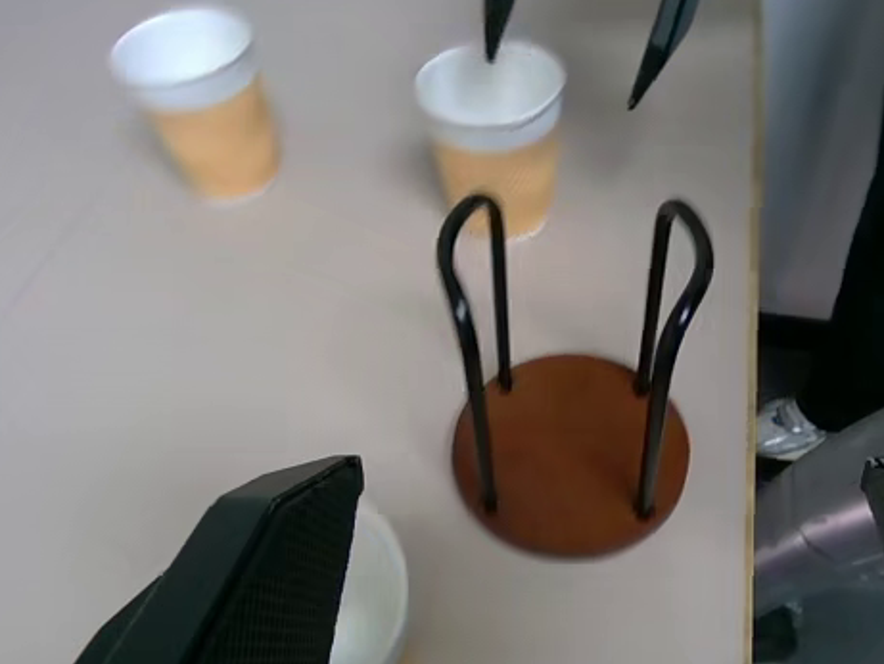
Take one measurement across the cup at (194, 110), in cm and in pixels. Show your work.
Actual size ~ 6.4 cm
Opposite edges: (160, 135), (256, 68)
Size in pixels = sqrt((256 - 160)**2 + (135 - 68)**2) = 117 px
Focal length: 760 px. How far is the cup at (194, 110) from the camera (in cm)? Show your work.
Distance from the camera = focal length * actual size / size in pixels = 760 * 6.4 / 117 = 41.6 cm
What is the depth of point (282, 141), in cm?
46.6
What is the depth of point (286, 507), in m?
0.078
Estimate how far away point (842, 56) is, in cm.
86.5
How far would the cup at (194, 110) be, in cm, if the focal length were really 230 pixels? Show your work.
Distance from the camera = focal length * actual size / size in pixels = 230 * 6.4 / 117 = 12.6 cm
